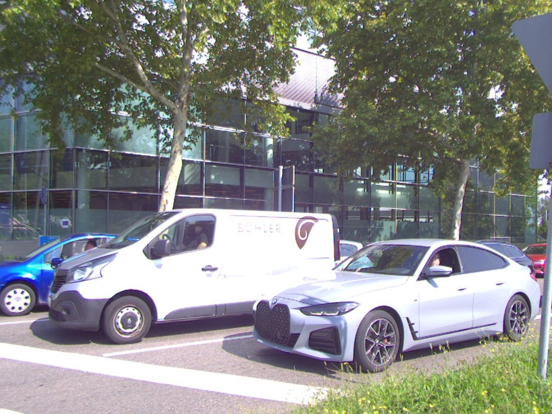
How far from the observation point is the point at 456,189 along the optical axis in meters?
22.5

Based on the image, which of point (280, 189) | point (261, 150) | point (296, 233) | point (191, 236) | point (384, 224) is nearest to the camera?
point (191, 236)

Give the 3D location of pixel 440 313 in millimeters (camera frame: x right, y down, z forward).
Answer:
(2026, 1274, 5453)

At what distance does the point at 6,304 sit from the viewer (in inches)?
311

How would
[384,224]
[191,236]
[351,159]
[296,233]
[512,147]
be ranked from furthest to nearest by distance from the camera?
1. [384,224]
2. [512,147]
3. [351,159]
4. [296,233]
5. [191,236]

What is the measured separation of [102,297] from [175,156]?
863cm

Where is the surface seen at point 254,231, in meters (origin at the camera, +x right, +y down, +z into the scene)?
(-0.37, 0.39, 7.22)

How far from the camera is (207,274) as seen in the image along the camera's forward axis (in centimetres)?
668

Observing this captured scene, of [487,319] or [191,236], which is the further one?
[191,236]

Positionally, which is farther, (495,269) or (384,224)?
(384,224)

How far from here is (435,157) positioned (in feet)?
90.9

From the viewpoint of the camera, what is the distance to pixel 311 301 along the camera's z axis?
4.79m

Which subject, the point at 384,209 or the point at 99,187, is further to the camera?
the point at 384,209

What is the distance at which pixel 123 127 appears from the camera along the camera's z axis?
15.5 meters

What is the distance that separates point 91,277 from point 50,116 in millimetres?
11901

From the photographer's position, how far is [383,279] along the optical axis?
5234mm

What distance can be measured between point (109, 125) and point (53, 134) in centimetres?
251

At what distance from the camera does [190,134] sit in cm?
1785

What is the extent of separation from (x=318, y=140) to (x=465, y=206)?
39630 mm

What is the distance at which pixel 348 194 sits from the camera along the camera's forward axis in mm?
43651

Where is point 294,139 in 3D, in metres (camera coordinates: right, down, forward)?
(1.32, -4.76, 32.94)

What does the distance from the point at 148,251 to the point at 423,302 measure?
3759 millimetres

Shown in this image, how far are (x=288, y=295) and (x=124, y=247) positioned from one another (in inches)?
99.8
